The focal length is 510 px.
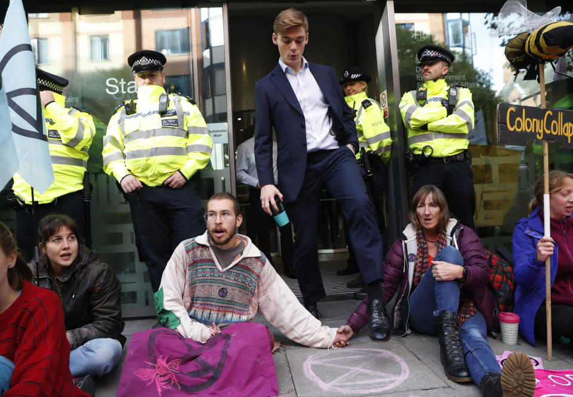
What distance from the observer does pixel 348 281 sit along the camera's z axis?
18.8 ft

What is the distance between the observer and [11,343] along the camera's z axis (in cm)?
222

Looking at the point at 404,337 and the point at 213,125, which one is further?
the point at 213,125

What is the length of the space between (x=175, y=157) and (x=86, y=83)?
1.38 meters

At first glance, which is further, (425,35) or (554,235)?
(425,35)

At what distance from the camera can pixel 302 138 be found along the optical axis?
3719 mm

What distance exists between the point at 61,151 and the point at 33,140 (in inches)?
62.5

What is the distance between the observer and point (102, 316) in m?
3.29

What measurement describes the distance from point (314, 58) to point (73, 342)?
6391 millimetres

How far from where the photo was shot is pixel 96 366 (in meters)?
3.03

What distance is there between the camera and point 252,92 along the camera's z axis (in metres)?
8.14

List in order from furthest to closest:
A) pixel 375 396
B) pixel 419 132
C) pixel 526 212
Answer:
1. pixel 526 212
2. pixel 419 132
3. pixel 375 396

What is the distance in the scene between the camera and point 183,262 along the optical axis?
3340 millimetres

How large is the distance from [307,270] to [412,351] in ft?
3.10

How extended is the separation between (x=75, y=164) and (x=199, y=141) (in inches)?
41.3

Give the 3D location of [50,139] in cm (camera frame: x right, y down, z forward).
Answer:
(-193, -48, 420)

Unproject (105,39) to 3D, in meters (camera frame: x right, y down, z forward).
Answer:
(-1.72, -1.52, 4.88)

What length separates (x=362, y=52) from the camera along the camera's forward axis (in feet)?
26.9

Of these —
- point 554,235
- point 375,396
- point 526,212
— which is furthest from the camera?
point 526,212

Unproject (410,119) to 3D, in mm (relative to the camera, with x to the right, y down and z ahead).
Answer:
(1091, -696, 4496)

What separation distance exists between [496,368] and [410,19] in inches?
144

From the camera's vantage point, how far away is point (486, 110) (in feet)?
17.8
